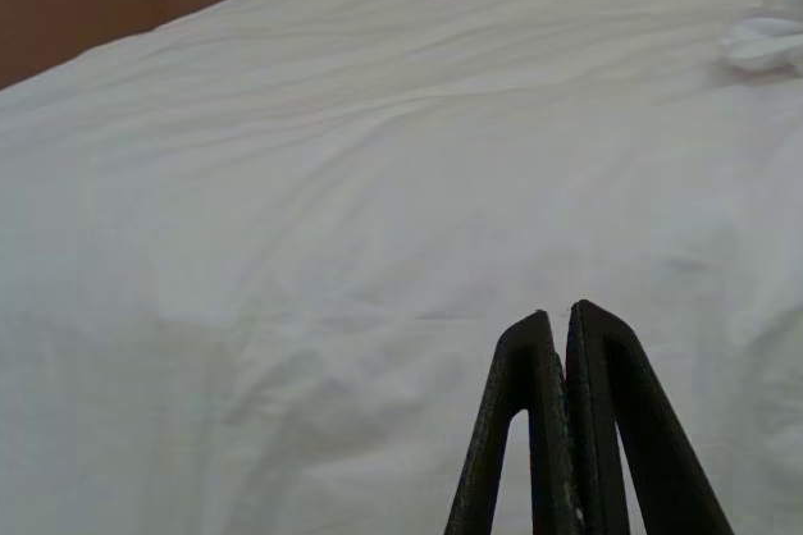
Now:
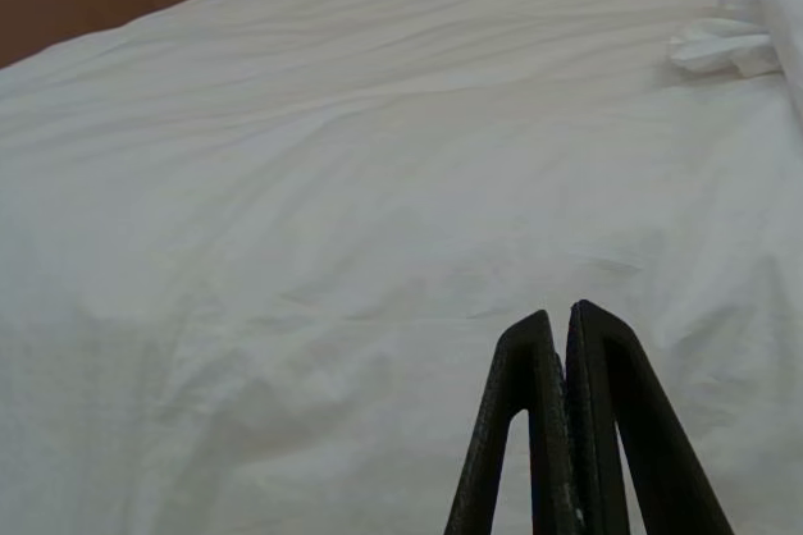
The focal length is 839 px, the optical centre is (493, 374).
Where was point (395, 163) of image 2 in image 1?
[457, 163]
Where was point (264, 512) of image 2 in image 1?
[333, 514]
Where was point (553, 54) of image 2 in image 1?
[600, 55]
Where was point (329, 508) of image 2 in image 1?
[400, 509]
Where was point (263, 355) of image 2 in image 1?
[333, 355]
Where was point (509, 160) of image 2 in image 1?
[573, 159]
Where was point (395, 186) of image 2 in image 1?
[460, 186]
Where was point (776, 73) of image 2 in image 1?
out of view
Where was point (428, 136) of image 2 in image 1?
[488, 136]
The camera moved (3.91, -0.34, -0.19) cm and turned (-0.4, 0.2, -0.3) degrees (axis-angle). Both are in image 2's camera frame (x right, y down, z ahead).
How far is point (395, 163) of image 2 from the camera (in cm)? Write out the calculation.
In image 1: (457, 163)
Lens distortion: small
With the camera's turn undone = (457, 163) rotated by (0.4, -0.2, 0.3) degrees = (455, 157)
Shift in x = 455 - 395 = 60 px
Pixels from centre = 455 - 493 = -38 px
Depth = (focal length * move right - pixels from centre * move ahead) / shift = (839 * 3.91 - (-38) * (-0.19)) / 60 = (3280.49 - 7.22) / 60 = 3273.27 / 60 = 54.6 cm
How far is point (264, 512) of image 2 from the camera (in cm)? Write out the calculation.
In image 1: (333, 514)
Lens distortion: small
With the camera's turn undone = (333, 514) rotated by (0.4, -0.2, 0.3) degrees = (329, 507)
Shift in x = 329 - 264 = 65 px
Pixels from centre = 329 - 493 = -164 px
Depth = (focal length * move right - pixels from centre * move ahead) / shift = (839 * 3.91 - (-164) * (-0.19)) / 65 = (3280.49 - 31.16) / 65 = 3249.33 / 65 = 50.0 cm
